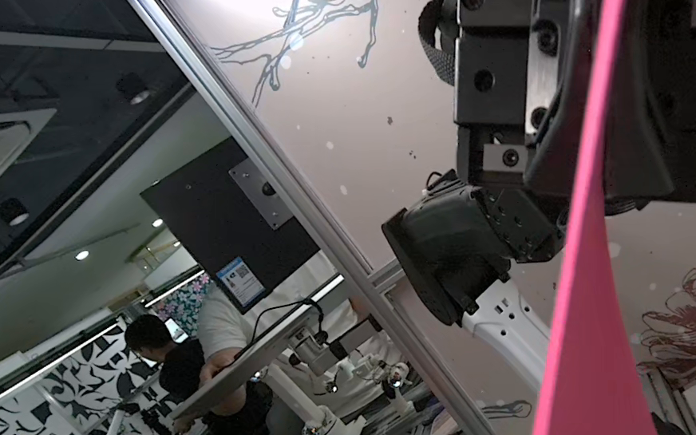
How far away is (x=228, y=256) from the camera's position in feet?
3.097

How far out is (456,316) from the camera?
0.496 m

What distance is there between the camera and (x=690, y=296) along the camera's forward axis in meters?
0.698

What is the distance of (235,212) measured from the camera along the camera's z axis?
37.73 inches

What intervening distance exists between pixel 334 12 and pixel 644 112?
2.241ft

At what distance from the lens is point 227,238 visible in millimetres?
949

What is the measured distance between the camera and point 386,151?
0.786m

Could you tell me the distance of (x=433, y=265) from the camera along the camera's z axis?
49.0 cm

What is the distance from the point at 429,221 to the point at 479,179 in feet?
0.846

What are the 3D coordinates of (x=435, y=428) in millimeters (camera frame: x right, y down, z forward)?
(191, 430, 1138)

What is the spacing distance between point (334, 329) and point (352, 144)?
35.6 cm

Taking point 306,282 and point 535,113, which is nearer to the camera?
point 535,113

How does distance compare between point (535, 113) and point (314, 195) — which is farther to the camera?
point (314, 195)

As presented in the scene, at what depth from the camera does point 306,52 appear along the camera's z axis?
788 millimetres

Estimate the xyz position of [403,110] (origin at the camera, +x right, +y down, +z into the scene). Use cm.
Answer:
(8.3, -13.6, 76.7)

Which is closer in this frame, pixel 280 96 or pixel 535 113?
pixel 535 113

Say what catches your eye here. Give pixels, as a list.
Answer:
- sheet [587, 432]

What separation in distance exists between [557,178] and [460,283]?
347 millimetres
